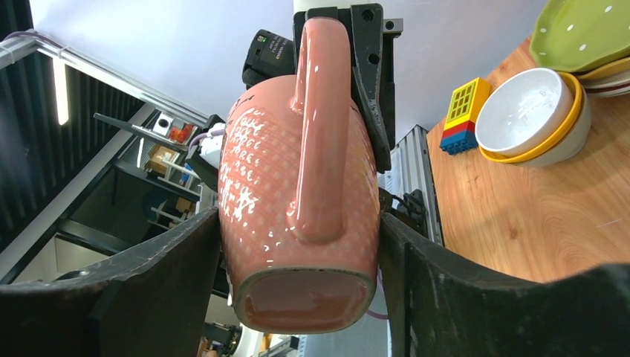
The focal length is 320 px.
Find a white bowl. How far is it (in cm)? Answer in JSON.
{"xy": [526, 108], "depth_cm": 39.1}
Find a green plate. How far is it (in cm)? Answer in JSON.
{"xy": [580, 37], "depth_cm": 37.7}
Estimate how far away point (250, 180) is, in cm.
12.0
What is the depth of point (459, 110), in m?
0.598
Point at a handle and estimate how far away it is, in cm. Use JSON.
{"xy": [322, 85], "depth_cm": 10.4}
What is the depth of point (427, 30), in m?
0.637
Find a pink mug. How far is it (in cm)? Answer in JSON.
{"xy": [298, 189], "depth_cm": 10.5}
